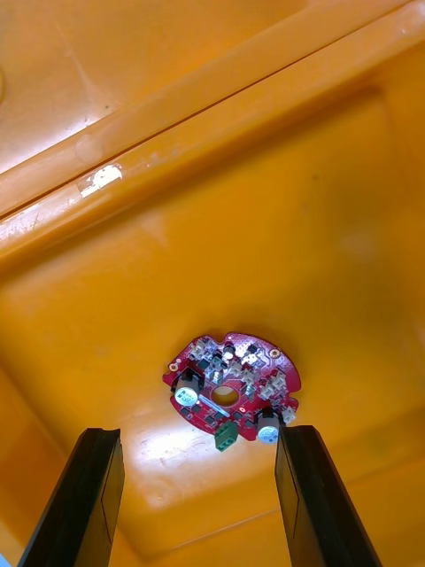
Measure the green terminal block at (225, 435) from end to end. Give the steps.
Real span ≈ 2.0 cm
Edge pixels: (216, 445), (237, 424)
Span in the image = √((237 − 216)² + (445 − 424)²) = 30 px
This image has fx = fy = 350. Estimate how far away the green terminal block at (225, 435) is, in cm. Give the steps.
Depth = focal length × real span ÷ span in the image = 350 × 2.0 ÷ 30 = 23.3 cm
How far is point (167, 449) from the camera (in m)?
0.266
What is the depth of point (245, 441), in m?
0.264
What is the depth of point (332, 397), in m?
0.253
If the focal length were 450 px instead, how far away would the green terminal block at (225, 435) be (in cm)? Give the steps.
Depth = focal length × real span ÷ span in the image = 450 × 2.0 ÷ 30 = 30.0 cm
